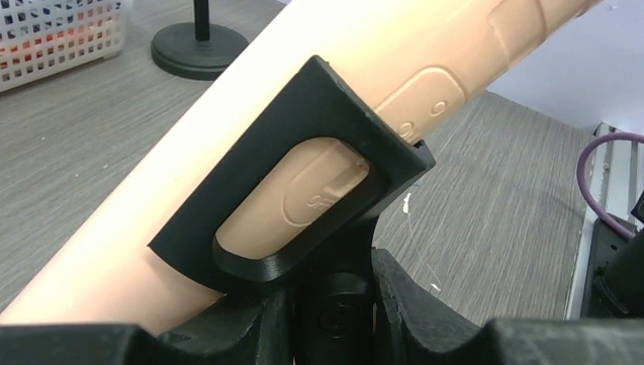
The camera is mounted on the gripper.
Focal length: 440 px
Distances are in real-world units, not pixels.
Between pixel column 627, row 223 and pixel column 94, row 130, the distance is 50.3 centimetres.
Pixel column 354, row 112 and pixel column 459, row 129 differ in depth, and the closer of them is pixel column 354, row 112.
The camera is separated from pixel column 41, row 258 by 29.0 centimetres.
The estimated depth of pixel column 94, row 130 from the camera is 39.3 centimetres.
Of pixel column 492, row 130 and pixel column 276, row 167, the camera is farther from pixel column 492, row 130.
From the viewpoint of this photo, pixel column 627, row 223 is 40.7 centimetres away.
